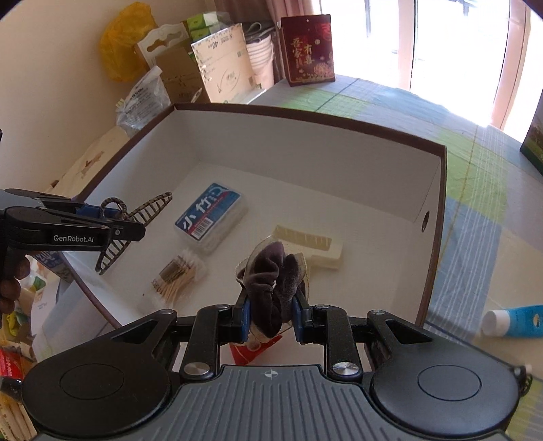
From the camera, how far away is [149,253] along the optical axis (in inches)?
12.14

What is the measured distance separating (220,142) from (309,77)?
0.971ft

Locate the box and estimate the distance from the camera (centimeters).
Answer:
(438, 190), 16.1 centimeters

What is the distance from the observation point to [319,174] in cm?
28.3

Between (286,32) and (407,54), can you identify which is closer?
(286,32)

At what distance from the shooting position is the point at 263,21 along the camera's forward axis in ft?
3.350

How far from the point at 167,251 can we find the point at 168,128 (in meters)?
0.169

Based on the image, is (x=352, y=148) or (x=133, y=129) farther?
(x=133, y=129)

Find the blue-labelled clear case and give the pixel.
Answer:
(210, 217)

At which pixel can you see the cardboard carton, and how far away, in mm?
(224,61), 942 mm

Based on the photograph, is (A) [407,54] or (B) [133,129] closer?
(B) [133,129]

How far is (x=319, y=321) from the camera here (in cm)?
9.6

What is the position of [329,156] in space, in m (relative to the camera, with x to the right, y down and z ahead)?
(0.063, -0.082, 0.252)

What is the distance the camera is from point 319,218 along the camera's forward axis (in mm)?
288

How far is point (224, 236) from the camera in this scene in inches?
11.66

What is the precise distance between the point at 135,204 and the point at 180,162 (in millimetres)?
94

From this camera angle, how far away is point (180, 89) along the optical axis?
3.087ft

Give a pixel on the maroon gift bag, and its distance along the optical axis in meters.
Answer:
(306, 51), 0.405 meters

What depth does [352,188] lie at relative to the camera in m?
0.274

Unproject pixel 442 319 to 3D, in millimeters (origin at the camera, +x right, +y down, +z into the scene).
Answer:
(173, 84, 199)

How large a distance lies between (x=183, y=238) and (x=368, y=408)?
0.914 ft
